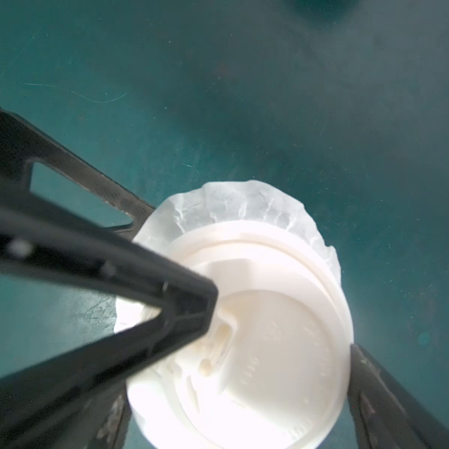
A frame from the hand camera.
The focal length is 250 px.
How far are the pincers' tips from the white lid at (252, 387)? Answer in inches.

0.4

